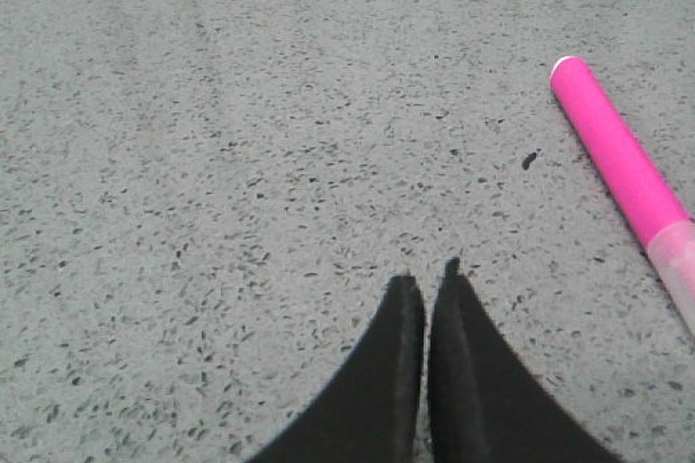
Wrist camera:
Question: Right or left: which way to slide the gripper toward the pen at 651,200?
Answer: Right.

